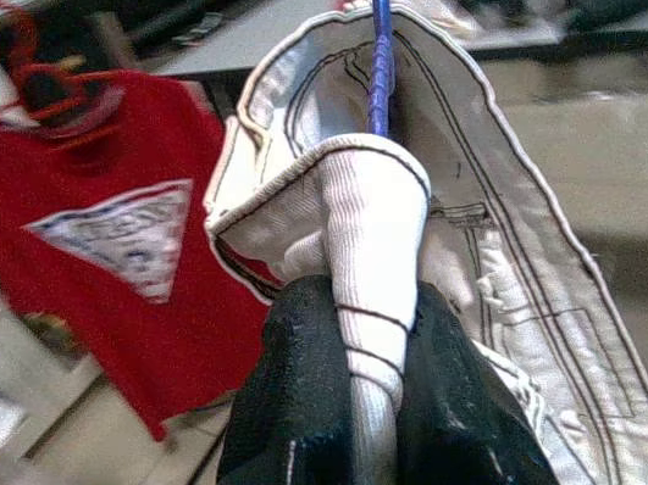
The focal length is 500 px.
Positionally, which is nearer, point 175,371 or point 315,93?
point 315,93

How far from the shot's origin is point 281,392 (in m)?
0.059

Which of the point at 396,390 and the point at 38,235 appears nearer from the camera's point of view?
the point at 396,390

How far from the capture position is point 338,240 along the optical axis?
0.256 ft

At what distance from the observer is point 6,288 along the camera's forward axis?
686 millimetres

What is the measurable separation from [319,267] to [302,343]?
23mm

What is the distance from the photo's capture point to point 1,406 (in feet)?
1.494

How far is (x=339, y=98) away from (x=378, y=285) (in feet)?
0.276

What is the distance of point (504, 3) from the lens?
2.096 feet

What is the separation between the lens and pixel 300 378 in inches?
2.36

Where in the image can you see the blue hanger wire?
(380,54)

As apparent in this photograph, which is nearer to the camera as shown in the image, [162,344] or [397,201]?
[397,201]

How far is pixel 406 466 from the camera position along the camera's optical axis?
0.202ft

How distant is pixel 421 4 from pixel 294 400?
0.724 meters

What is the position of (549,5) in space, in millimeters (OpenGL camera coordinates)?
(279, 294, -617)

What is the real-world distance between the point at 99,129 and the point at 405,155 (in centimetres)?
64.7

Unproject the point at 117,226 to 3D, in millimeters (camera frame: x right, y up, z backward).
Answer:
(-297, 23, -705)

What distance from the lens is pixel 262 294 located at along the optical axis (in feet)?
0.368
